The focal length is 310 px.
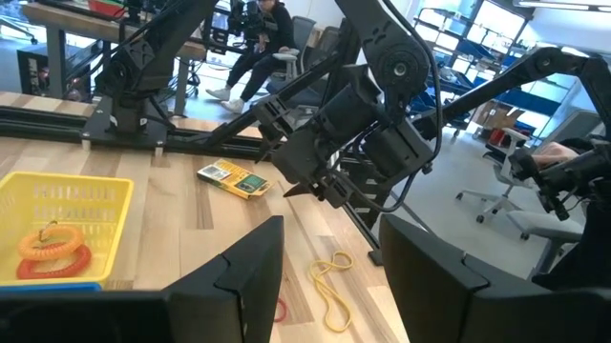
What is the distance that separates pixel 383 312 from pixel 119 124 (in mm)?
496

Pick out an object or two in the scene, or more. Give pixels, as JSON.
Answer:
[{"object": "yellow band", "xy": [326, 290]}]

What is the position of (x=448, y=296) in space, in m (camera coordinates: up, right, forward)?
(-0.026, 0.030, 0.065)

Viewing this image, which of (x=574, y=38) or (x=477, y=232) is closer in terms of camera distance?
(x=477, y=232)

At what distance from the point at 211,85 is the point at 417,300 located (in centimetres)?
374.6

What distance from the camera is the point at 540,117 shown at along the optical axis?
4704 mm

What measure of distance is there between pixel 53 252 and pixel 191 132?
356 mm

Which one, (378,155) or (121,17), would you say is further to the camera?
(121,17)

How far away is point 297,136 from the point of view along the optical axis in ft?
1.233

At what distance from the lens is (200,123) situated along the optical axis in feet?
2.306

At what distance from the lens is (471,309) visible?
5.8 cm

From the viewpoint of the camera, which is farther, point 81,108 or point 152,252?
point 81,108

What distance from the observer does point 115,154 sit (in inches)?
19.78

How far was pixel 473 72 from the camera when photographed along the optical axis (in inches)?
179.33

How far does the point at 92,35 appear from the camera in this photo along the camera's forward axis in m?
1.509

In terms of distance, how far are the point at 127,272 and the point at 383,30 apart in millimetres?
367

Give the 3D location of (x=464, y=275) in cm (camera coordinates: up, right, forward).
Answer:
(-2.1, 3.2, 6.3)

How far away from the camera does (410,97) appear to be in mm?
335
